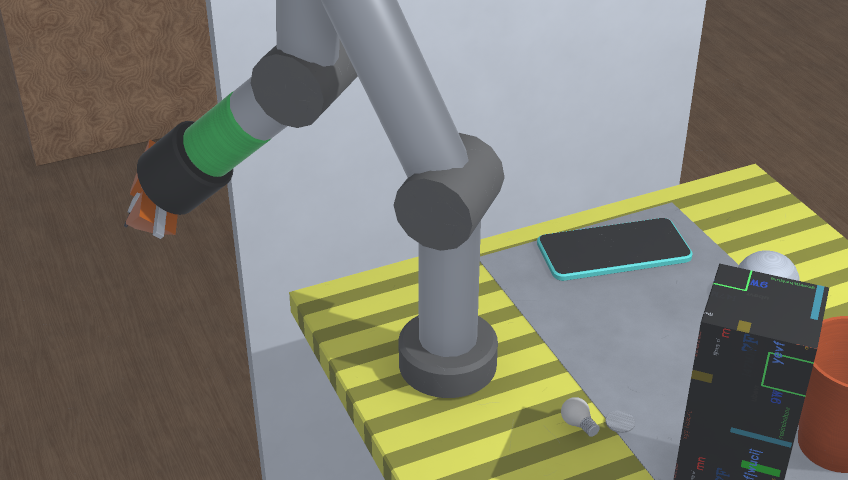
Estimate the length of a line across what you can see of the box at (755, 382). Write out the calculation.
Actual span ≈ 7.8 cm
Edges: (692, 370), (805, 393)
Apparent span = sqrt((805 - 692)^2 + (393 - 370)^2) = 115 px
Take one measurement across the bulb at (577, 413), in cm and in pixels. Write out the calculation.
Actual span ≈ 3.6 cm
Edges: (565, 401), (596, 432)
Apparent span = sqrt((596 - 565)^2 + (432 - 401)^2) = 44 px
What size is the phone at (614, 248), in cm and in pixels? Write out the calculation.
Actual span ≈ 14.4 cm
Edges: (544, 258), (683, 239)
Apparent span = sqrt((683 - 544)^2 + (258 - 239)^2) = 140 px
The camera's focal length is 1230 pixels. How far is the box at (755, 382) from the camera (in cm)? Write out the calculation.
Distance from the camera = focal length * actual span / apparent span = 1230 * 7.8 / 115 = 83.4 cm
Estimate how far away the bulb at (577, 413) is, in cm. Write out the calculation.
Distance from the camera = focal length * actual span / apparent span = 1230 * 3.6 / 44 = 100.6 cm
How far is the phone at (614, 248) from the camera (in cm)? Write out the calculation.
Distance from the camera = focal length * actual span / apparent span = 1230 * 14.4 / 140 = 126.5 cm
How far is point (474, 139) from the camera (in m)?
0.98
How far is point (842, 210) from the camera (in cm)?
249.1
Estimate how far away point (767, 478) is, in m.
0.91
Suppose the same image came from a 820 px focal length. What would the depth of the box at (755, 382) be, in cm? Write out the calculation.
Distance from the camera = focal length * actual span / apparent span = 820 * 7.8 / 115 = 55.6 cm
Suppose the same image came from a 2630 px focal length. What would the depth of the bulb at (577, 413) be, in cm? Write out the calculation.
Distance from the camera = focal length * actual span / apparent span = 2630 * 3.6 / 44 = 215.2 cm
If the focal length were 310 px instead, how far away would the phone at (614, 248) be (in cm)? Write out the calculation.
Distance from the camera = focal length * actual span / apparent span = 310 * 14.4 / 140 = 31.9 cm
